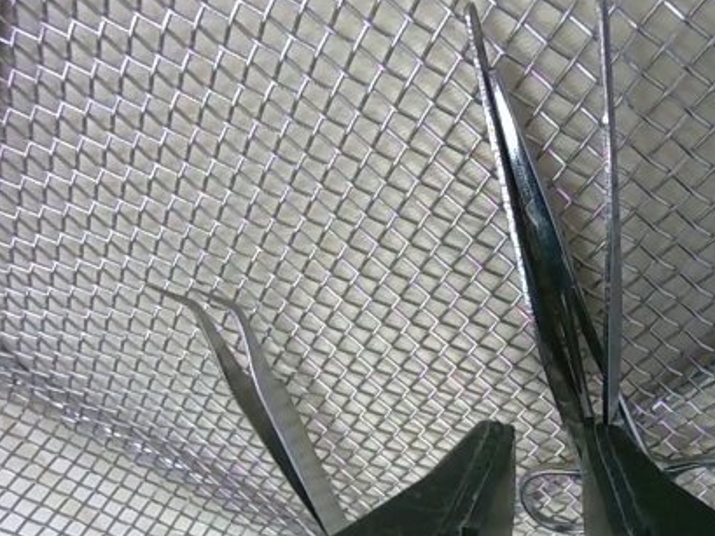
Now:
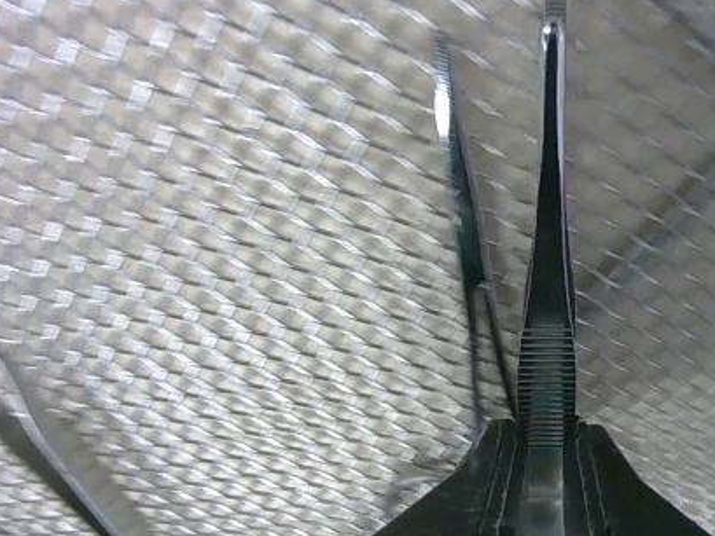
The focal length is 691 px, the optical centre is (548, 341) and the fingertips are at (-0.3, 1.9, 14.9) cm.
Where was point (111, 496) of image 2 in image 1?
[304, 450]
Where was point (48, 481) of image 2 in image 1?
[258, 430]
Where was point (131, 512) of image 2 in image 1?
[317, 467]
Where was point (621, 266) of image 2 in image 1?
out of view
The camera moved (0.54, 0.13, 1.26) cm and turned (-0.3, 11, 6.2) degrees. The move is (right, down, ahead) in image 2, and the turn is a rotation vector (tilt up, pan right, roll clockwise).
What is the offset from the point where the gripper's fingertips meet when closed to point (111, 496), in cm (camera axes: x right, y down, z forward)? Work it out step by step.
In image 1: (304, 450)
Lens distortion: too large to triangulate
Depth by eye ≈ 17.2 cm
Right of the camera ≈ -11.1 cm
Down from the camera ≈ 3.9 cm
From the fingertips = (right, down, depth) - fingertips = (-11.1, 3.9, 17.2) - (-0.3, 1.9, 14.9) = (-10.8, 2.0, 2.3) cm
Between the fingers? no
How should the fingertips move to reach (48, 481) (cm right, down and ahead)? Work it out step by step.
In image 1: (258, 430)
Lens distortion: too large to triangulate
Depth by eye ≈ 16.7 cm
Right of the camera ≈ -12.3 cm
Down from the camera ≈ 3.4 cm
From the fingertips = (right, down, depth) - fingertips = (-12.3, 3.4, 16.7) - (-0.3, 1.9, 14.9) = (-12.0, 1.5, 1.8) cm
Between the fingers? no
